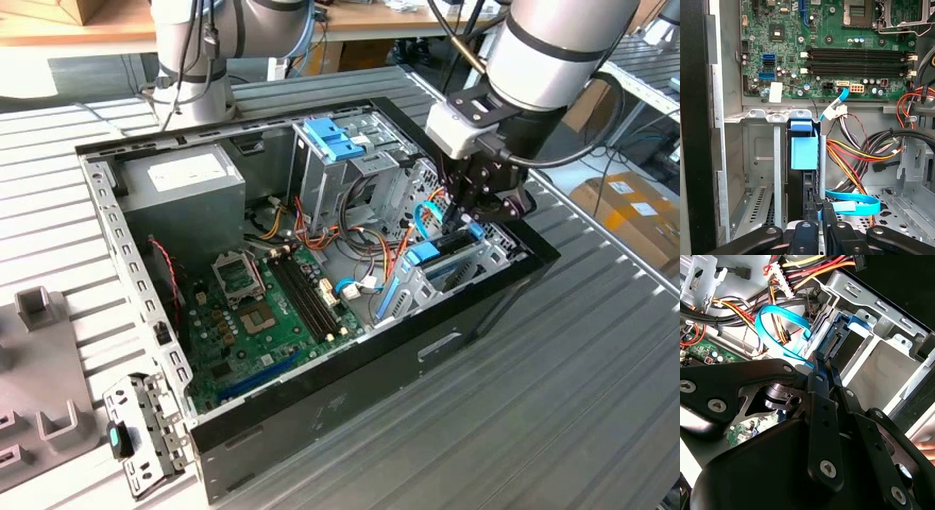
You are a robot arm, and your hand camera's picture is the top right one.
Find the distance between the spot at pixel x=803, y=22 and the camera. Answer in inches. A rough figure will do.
The spot at pixel x=803, y=22 sits about 11 in away.
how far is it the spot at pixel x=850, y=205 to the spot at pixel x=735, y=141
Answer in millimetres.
167 mm
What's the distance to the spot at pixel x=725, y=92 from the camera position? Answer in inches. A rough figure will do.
It's 9 in away.
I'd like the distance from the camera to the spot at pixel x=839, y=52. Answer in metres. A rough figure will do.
Around 0.29 m.
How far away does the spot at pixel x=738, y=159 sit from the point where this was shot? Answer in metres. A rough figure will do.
About 0.28 m.
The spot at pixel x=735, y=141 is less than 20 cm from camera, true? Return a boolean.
false
